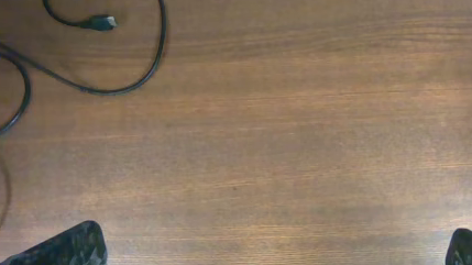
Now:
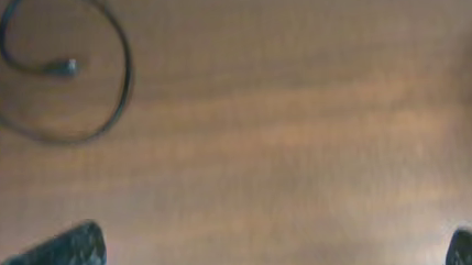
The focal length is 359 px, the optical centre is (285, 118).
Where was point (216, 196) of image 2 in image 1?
[242, 152]
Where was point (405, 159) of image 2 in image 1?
[428, 129]
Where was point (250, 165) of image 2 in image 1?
[276, 125]
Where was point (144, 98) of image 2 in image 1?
[178, 55]
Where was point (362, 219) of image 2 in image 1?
[382, 183]
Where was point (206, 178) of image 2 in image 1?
[234, 135]
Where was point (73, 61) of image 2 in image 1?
[111, 16]
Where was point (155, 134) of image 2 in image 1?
[187, 90]
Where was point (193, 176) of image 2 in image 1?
[221, 132]
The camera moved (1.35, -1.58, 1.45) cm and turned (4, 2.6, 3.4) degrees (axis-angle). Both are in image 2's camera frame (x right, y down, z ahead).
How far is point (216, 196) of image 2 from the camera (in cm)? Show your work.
Same point in image 1: (242, 152)
Lens distortion: small
Without the rotation = (242, 152) rotated by (-4, -2.6, -3.4) degrees = (228, 181)
Disparity in y = 181 - 196 = -15 px
Pixels from centre = 181 - 118 = 63 px
Depth = (focal length × move down - pixels from centre × move ahead) / disparity = (359 × (-1.58) - 63 × 1.45) / (-15) = (-567.22 - 91.35) / (-15) = -658.57 / (-15) = 43.9 cm
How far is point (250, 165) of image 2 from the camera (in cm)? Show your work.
Same point in image 1: (276, 125)
Lens distortion: small
Without the rotation = (276, 125) rotated by (-4, -2.6, -3.4) degrees = (261, 151)
Disparity in y = 151 - 165 = -14 px
Pixels from centre = 151 - 118 = 33 px
Depth = (focal length × move down - pixels from centre × move ahead) / disparity = (359 × (-1.58) - 33 × 1.45) / (-14) = (-567.22 - 47.85) / (-14) = -615.07 / (-14) = 43.9 cm
